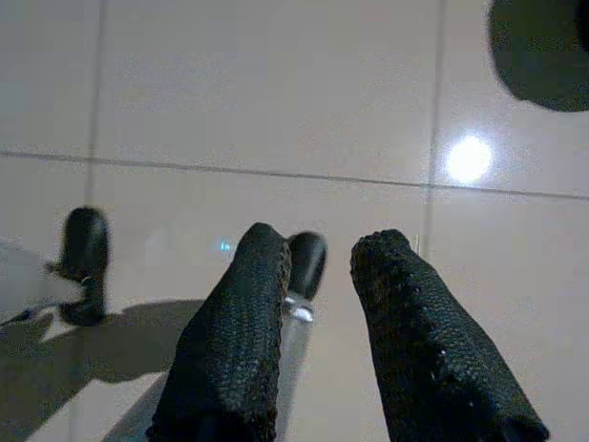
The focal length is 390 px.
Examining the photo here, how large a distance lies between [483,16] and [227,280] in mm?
756

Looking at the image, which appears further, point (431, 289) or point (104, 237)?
point (104, 237)

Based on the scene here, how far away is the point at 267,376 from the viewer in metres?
0.061

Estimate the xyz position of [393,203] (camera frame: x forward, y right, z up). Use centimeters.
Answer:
(64.5, 16.7, 2.9)

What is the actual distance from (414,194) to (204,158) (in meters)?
0.359

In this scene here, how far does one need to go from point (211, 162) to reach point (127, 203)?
156 millimetres

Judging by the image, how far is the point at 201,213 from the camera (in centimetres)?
63.5

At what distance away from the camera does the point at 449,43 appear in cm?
64.8

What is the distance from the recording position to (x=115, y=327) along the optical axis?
24.85 inches

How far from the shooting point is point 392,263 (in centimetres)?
7.9

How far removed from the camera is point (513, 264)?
648mm

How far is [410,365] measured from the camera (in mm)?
66

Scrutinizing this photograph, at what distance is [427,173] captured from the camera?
0.649m

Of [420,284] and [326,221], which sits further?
[326,221]

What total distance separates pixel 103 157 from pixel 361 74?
0.457 metres

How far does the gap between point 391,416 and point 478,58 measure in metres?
0.725

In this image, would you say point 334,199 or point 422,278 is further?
point 334,199

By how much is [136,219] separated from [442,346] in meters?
0.643

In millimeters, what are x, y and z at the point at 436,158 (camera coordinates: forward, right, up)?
(649, 242, 106)

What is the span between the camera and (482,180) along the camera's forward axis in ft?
2.127

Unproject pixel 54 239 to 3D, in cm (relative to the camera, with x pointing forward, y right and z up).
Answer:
(63.9, -40.1, -3.0)
